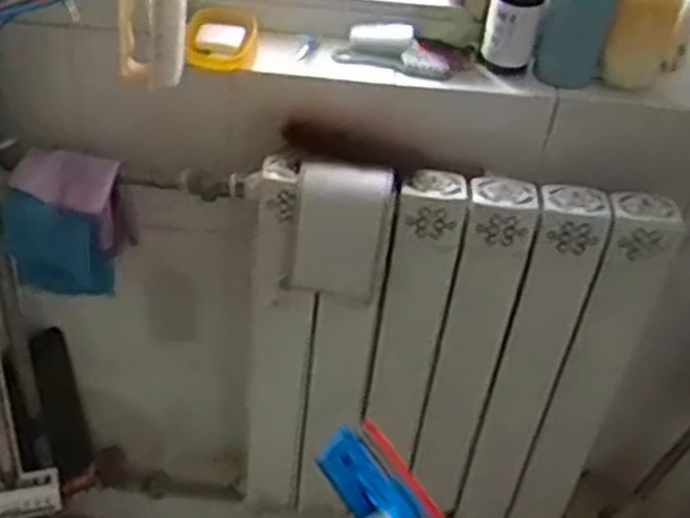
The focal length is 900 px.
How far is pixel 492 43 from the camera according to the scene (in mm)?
1190

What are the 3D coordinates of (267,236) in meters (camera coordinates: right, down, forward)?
(-0.100, -0.029, 1.167)

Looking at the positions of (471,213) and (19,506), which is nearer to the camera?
(471,213)

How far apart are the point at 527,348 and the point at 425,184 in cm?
32.3

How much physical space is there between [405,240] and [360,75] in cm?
22.2

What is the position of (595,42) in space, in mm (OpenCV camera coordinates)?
(315, -273, 1153)

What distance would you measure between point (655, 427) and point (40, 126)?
103.7cm

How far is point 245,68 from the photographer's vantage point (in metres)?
1.14

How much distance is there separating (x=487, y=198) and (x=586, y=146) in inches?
8.13

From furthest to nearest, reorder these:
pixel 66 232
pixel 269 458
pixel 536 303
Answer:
pixel 269 458, pixel 536 303, pixel 66 232

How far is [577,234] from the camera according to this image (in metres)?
1.16

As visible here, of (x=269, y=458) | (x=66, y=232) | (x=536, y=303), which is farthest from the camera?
(x=269, y=458)

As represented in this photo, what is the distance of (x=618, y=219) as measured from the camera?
115.3 cm

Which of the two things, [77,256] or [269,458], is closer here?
[77,256]

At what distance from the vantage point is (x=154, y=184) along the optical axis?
1.17 meters

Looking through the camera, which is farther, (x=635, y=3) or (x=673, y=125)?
(x=673, y=125)

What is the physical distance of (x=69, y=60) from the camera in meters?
1.09

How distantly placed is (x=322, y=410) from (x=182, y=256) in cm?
31.5

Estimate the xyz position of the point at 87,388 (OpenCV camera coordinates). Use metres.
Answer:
(-0.436, 0.219, 1.516)

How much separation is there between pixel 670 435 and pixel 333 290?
0.65 m

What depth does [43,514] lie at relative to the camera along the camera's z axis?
1.31 metres

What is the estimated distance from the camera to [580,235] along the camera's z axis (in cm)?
116.0

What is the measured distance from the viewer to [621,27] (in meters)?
1.15
